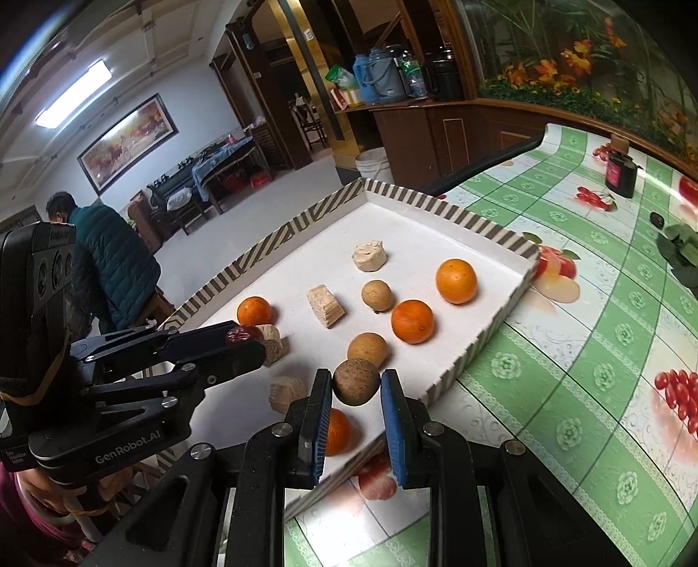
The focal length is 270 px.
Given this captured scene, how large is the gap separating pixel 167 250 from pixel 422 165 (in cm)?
355.1

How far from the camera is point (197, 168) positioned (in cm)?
275.3

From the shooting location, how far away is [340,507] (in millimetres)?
132

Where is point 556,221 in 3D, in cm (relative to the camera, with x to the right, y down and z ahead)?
(23.2, -10.0, 22.8)

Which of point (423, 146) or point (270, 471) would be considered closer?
point (270, 471)

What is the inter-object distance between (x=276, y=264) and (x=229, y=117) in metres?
5.014

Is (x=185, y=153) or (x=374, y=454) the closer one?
(x=374, y=454)

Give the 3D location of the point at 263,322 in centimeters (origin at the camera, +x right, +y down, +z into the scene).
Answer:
(-7.8, 1.1, 22.8)

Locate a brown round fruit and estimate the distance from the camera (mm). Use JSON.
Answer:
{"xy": [357, 382], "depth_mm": 114}

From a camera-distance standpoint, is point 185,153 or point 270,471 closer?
point 270,471

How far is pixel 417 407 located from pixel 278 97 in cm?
391.1

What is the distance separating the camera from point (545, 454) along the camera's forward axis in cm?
11.2

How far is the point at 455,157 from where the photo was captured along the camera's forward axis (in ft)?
3.942

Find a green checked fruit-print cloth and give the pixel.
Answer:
(589, 332)

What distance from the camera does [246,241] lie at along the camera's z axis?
7.398ft

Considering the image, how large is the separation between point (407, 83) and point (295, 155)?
8.256ft

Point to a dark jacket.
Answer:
(109,271)

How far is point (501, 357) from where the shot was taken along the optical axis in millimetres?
165

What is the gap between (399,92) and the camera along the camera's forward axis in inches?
43.81

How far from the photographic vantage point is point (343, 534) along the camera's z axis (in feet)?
0.394
